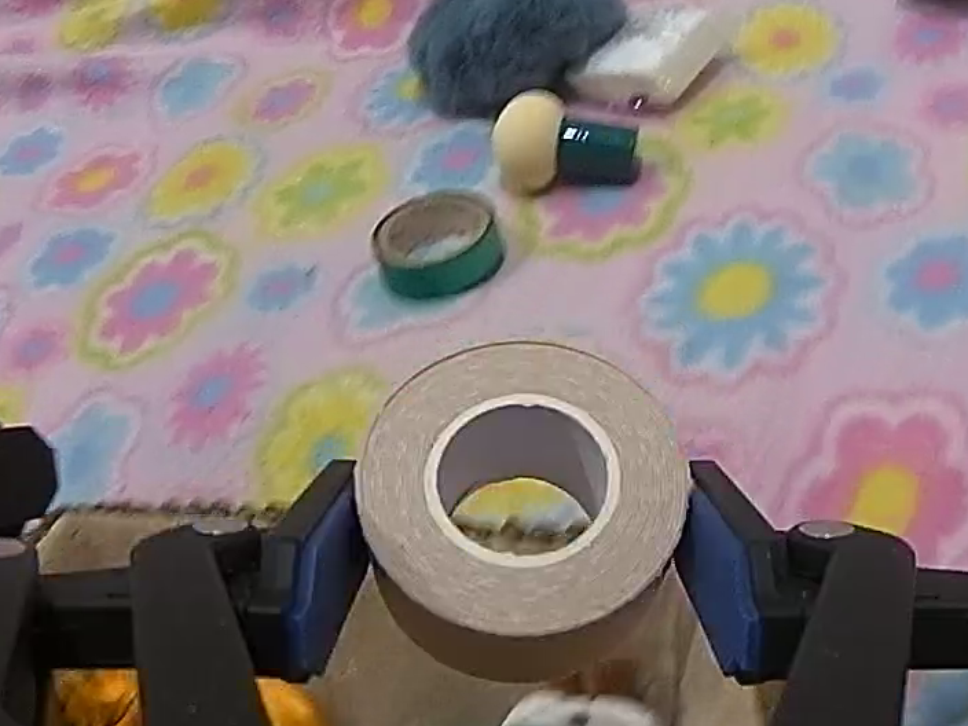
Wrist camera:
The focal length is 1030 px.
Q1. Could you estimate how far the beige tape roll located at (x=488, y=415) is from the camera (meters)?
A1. 0.14 m

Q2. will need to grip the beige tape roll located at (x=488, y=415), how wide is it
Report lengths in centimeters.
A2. 4 cm

